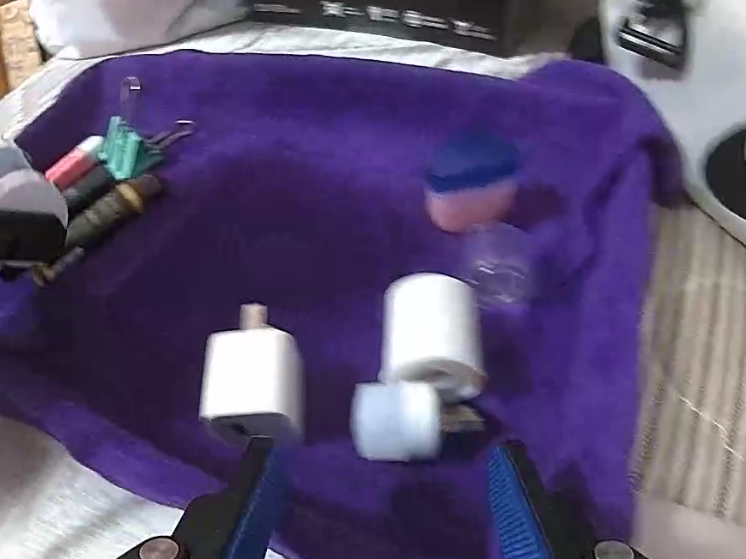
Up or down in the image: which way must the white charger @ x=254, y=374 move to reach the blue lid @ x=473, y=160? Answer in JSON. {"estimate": "up"}
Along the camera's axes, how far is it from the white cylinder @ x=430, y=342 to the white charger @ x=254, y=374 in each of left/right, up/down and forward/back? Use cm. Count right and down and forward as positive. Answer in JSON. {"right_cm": -5.1, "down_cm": 0.9, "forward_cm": 0.0}
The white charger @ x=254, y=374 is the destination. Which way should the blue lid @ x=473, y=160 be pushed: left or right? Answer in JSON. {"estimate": "left"}
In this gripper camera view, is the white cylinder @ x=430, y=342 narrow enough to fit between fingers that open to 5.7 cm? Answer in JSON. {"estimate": true}
